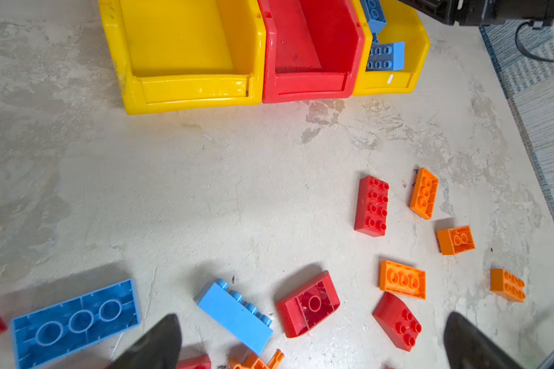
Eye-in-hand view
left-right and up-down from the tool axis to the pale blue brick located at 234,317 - 63 mm left and 103 mm down
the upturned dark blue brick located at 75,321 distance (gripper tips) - 186 mm
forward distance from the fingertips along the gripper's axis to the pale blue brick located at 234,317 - 78 mm
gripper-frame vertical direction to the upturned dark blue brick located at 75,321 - down
